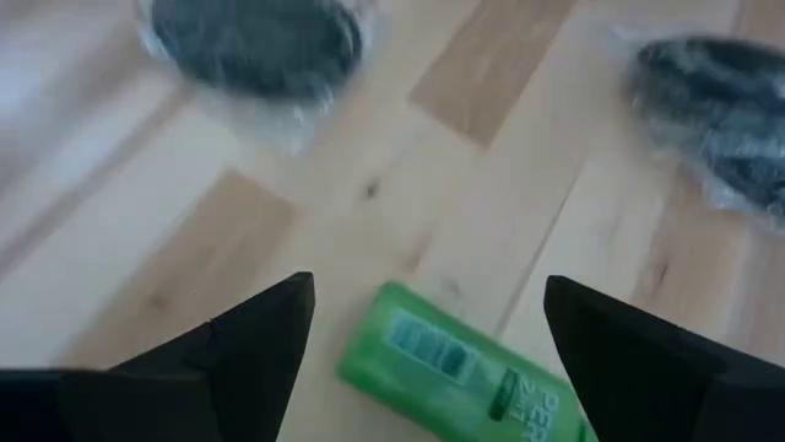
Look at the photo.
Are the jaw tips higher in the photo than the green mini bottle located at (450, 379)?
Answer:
Yes
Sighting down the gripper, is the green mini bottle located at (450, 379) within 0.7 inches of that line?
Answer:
No
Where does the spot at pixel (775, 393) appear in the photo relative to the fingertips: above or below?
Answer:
Below
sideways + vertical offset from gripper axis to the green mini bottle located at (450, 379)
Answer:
0.008 meters to the right and 0.037 meters down
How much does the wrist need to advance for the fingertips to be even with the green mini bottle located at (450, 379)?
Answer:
0.007 meters
